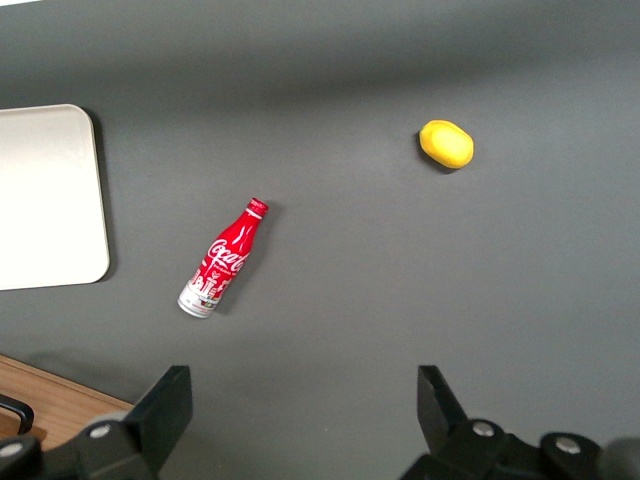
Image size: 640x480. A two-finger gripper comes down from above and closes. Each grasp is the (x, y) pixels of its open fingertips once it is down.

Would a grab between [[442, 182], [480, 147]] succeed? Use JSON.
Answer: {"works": false, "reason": "slips"}

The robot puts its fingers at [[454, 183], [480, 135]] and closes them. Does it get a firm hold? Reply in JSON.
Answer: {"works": false, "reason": "slips"}

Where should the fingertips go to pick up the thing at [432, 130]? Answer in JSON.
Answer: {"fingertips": [[428, 165], [460, 125]]}

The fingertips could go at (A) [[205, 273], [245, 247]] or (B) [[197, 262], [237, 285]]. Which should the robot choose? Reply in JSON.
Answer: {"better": "B", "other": "too_narrow"}

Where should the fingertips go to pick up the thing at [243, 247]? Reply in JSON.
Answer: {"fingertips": [[207, 243], [248, 269]]}

